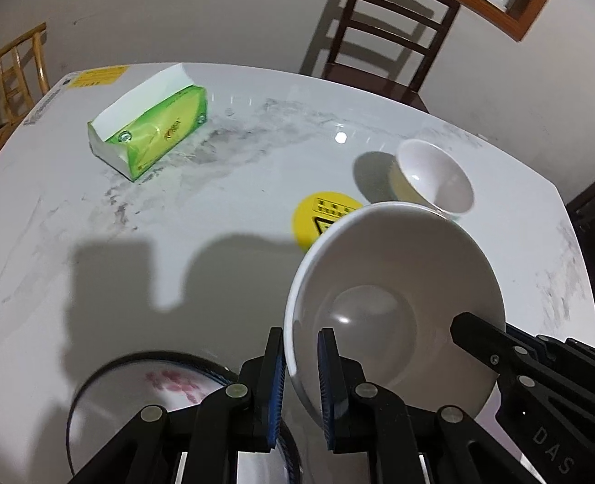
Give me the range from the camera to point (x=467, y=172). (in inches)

16.4 inches or so.

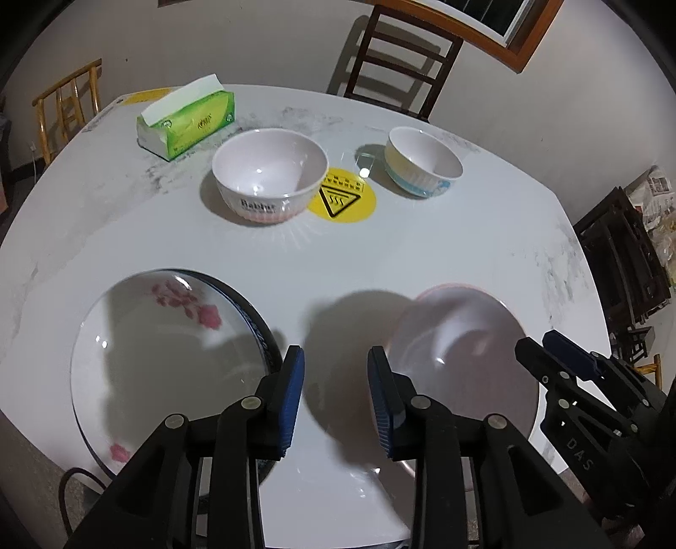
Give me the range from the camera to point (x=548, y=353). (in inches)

4.7 inches or so.

